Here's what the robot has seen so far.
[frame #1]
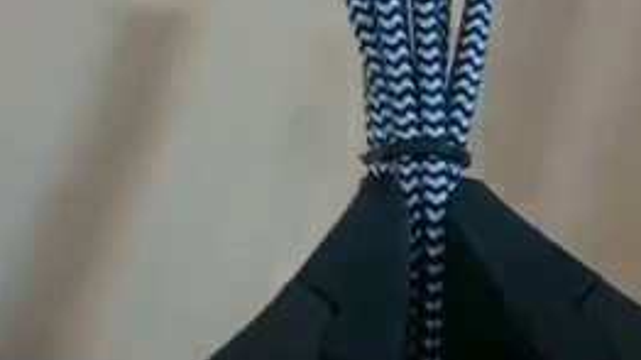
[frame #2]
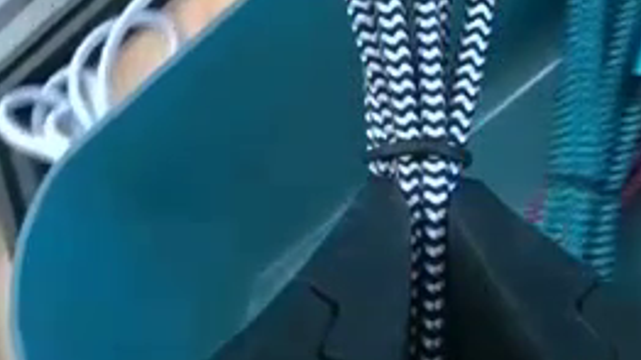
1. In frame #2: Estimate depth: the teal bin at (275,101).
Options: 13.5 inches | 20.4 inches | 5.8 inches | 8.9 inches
8.9 inches
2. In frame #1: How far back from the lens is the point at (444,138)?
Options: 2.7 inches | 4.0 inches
4.0 inches
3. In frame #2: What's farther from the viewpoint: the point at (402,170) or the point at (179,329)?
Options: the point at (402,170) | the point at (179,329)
the point at (179,329)
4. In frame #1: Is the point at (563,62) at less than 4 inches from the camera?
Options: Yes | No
No
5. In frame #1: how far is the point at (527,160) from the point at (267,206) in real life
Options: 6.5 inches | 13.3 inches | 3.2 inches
3.2 inches
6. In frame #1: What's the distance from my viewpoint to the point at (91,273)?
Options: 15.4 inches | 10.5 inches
10.5 inches
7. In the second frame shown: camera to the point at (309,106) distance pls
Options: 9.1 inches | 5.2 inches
9.1 inches
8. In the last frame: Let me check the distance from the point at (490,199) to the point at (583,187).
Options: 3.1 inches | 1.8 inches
3.1 inches
